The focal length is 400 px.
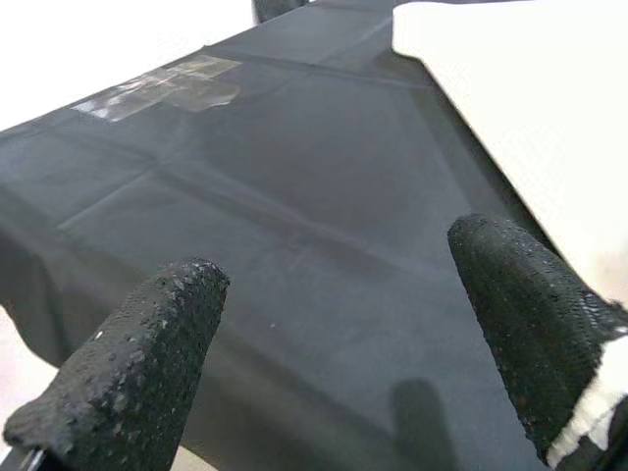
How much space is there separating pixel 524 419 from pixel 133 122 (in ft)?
1.23

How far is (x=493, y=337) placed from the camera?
0.08m

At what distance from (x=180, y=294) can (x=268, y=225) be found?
16.6cm

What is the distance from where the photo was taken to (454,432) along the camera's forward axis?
0.15 m

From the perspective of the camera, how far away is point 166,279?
0.08 m

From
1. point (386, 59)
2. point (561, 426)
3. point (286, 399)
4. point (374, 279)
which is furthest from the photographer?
point (386, 59)

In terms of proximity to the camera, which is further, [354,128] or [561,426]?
[354,128]

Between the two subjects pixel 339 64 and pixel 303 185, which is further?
pixel 339 64

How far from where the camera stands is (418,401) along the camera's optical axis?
0.16m

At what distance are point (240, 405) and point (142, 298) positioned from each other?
0.12m

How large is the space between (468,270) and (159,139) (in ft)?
0.99

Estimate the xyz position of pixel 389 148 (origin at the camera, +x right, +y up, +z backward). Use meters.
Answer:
(0.052, 0.063, -0.288)

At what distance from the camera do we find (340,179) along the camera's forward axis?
10.62 inches

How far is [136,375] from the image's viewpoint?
0.06m

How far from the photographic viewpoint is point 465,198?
0.24m

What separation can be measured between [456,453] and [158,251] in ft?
0.60

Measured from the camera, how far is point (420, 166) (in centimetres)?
26.9

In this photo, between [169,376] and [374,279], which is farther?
[374,279]

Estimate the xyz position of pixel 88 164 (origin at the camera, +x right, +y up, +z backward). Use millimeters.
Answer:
(-179, 56, -307)

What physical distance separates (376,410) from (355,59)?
364 mm

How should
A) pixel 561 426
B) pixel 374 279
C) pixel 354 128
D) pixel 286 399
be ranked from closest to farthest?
pixel 561 426 → pixel 286 399 → pixel 374 279 → pixel 354 128

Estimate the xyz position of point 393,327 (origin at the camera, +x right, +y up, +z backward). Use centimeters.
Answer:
(3.6, -4.3, -18.5)

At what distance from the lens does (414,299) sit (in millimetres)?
195
